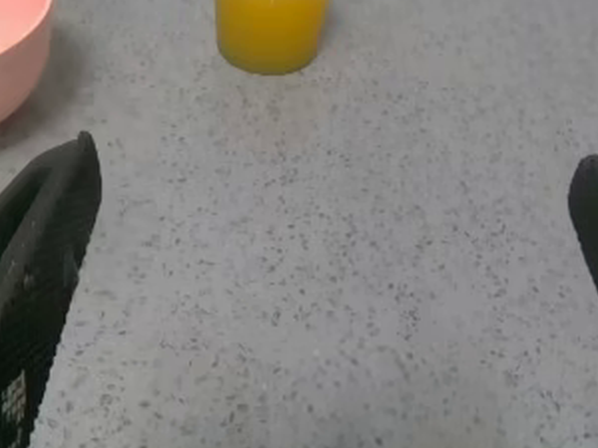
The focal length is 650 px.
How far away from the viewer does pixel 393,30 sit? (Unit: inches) ~19.3 in
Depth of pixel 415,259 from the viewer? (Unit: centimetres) ~34.2 cm
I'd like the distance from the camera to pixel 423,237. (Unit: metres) ~0.352 m
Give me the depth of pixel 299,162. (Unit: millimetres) ~382 mm
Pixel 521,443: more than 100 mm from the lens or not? Yes
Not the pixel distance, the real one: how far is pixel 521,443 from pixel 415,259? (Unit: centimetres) ~10.2 cm
